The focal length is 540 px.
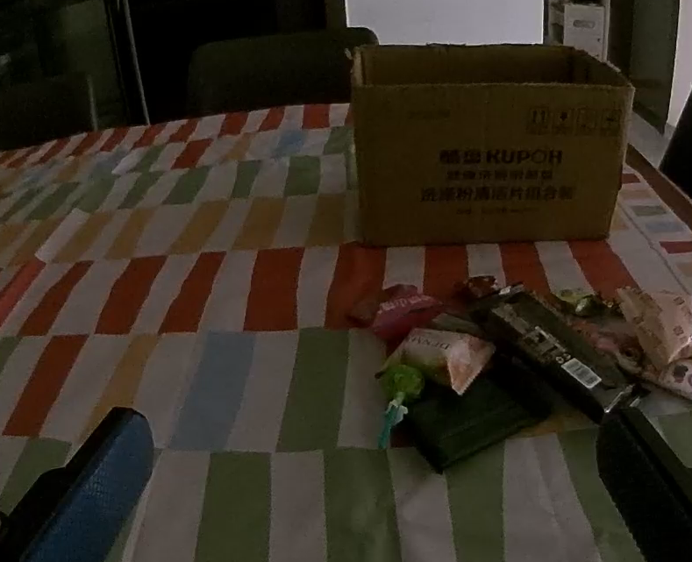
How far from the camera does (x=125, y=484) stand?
0.311 ft

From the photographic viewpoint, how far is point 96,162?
2.466 ft

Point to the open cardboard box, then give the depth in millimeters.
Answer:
(490, 154), 420 millimeters

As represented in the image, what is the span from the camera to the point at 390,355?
0.35 metres

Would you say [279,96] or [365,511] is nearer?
[365,511]

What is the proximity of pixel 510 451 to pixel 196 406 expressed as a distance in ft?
0.66

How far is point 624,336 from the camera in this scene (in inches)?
13.59

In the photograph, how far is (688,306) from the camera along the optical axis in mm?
318

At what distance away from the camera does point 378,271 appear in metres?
0.46

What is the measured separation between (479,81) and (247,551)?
475mm

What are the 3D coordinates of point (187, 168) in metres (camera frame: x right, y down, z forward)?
(-0.213, -0.148, 0.688)

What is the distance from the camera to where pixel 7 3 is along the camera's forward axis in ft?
4.96

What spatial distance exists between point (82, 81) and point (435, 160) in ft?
2.67

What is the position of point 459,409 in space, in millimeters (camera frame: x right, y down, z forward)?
(66, 77, 309)

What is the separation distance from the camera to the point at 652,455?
0.265 feet

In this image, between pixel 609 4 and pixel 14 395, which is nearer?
pixel 14 395

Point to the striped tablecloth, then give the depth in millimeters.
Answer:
[293, 522], 268 millimeters

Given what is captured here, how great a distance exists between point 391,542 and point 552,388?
0.445 feet

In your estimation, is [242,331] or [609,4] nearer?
[242,331]
